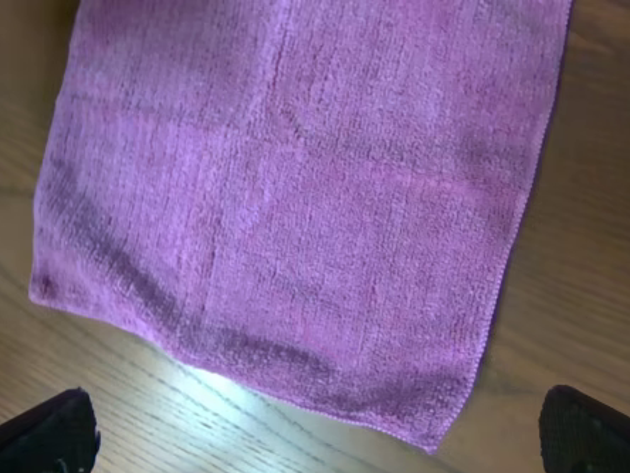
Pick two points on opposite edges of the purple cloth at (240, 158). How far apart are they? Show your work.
Real size ≈ 30.5 cm
Edge pixels: (56, 110), (516, 230)
Apparent size = √((516 - 56)² + (230 - 110)²) = 475 px
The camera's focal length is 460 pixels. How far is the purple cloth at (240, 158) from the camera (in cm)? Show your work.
Distance = focal length × real size / apparent size = 460 × 30.5 / 475 = 29.5 cm
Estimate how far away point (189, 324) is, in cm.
28.4
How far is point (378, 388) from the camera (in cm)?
25.8
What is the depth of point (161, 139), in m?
0.295
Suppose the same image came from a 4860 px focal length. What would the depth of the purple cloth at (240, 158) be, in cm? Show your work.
Distance = focal length × real size / apparent size = 4860 × 30.5 / 475 = 312.1 cm
